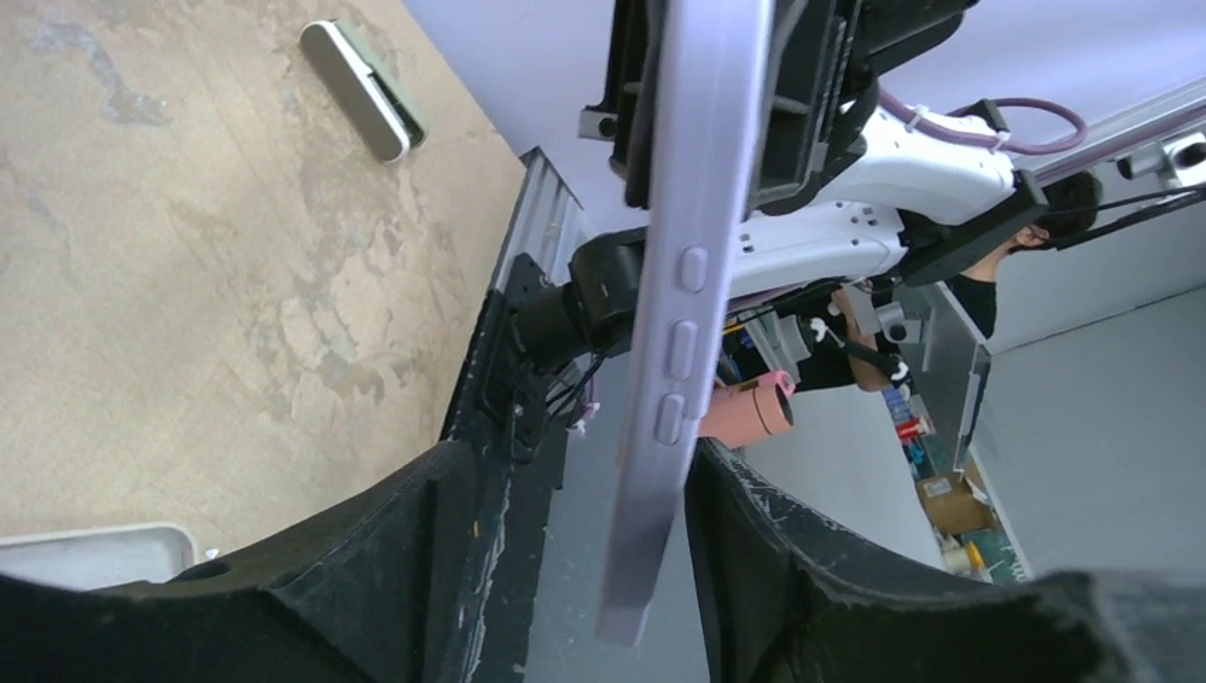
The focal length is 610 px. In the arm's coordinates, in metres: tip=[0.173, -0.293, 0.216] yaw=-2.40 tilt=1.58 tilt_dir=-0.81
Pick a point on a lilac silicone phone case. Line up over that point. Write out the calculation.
Lilac silicone phone case: at (706, 70)
Where the gripper would land: (129, 621)
Error right in the image ≈ -0.067 m (measured parallel to the ground, though from here the point appears right of the landing spot)
Error up in the image ≈ -0.006 m (measured parallel to the ground, though from here the point appears above the landing spot)
Image right, in the arm's axes = (cos(yaw), sin(yaw)) = (cos(-2.40), sin(-2.40)) = (-0.737, -0.675)
Image up, in the arm's axes = (-sin(yaw), cos(yaw)) = (0.675, -0.737)
Move = error right × image right + error up × image up = -0.067 × (-0.737, -0.675) + (-0.006) × (0.675, -0.737) = (0.045, 0.050) m
New position = tip + move = (0.173, -0.293) + (0.045, 0.050) = (0.218, -0.243) m
Length of the move = √(0.045² + 0.050²) = 0.067 m
Already lined up (within 0.02 m)? 0.067 ≥ 0.02, so no
